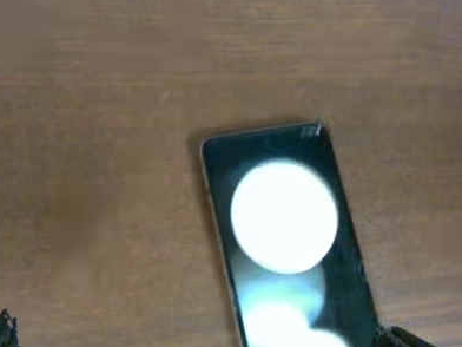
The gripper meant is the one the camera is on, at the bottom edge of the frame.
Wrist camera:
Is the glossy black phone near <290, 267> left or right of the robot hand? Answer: right
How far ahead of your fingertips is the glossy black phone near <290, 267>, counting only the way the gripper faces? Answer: 8.7 centimeters
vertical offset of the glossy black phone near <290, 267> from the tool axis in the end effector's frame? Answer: down by 3.7 centimeters
